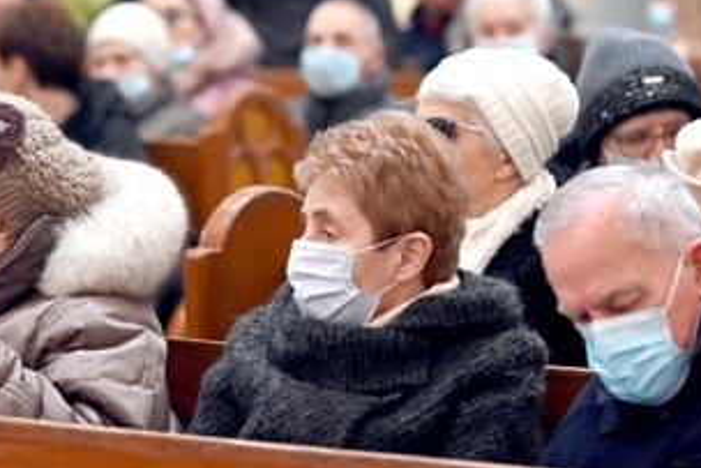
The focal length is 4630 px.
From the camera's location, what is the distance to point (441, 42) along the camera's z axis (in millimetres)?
17911

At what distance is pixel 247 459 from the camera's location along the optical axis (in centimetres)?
534

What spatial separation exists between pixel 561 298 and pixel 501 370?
0.77 ft

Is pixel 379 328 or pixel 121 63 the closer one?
pixel 379 328

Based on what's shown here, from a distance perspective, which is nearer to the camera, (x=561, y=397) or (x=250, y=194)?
(x=561, y=397)

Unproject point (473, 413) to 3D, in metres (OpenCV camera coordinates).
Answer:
(0.16, 0.24, 6.13)

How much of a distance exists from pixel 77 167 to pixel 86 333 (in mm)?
429

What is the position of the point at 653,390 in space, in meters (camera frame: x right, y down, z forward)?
(0.38, 0.20, 5.90)

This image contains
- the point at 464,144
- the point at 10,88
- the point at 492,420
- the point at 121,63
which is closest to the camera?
the point at 492,420

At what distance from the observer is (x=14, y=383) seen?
6507mm

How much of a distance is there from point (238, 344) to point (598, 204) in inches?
30.9

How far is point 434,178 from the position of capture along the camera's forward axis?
6431 millimetres

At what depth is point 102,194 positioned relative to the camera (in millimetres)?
7170

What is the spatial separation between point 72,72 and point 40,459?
241 inches

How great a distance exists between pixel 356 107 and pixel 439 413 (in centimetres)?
675

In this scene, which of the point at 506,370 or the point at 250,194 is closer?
the point at 506,370

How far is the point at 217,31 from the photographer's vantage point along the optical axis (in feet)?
50.1

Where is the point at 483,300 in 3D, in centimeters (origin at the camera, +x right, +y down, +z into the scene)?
(18, 9, 621)

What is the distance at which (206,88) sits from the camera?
15.1m

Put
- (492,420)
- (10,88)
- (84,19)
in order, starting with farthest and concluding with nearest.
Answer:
1. (84,19)
2. (10,88)
3. (492,420)

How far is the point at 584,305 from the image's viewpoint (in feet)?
19.4

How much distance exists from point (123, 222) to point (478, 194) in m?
1.06

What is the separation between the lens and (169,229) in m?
7.06
